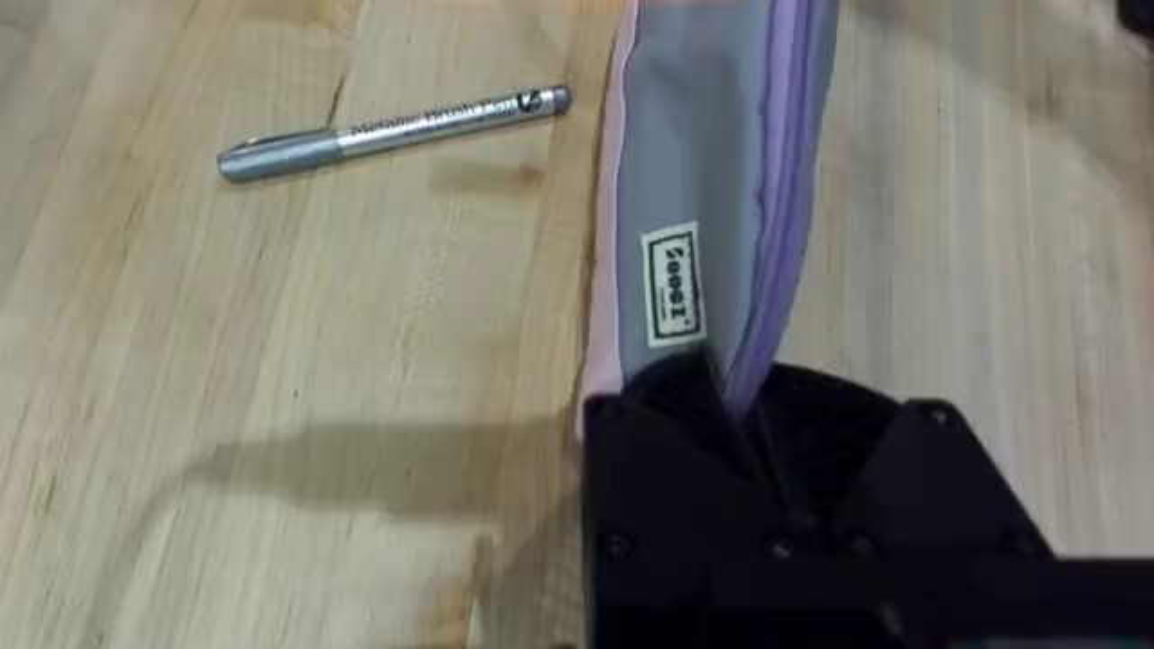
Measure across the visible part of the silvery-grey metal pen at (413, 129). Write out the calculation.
Real size ≈ 14.2 cm
Edge pixels: (218, 166), (570, 101)
Size in pixels = √((570 − 218)² + (166 − 101)²) = 358 px
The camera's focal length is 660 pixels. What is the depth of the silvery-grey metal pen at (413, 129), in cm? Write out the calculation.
Depth = focal length × real size ÷ size in pixels = 660 × 14.2 ÷ 358 = 26.2 cm
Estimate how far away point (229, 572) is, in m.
0.223
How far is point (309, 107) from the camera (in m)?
0.271
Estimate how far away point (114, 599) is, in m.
0.216
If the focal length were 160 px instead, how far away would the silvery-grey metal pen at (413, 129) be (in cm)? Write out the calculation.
Depth = focal length × real size ÷ size in pixels = 160 × 14.2 ÷ 358 = 6.3 cm
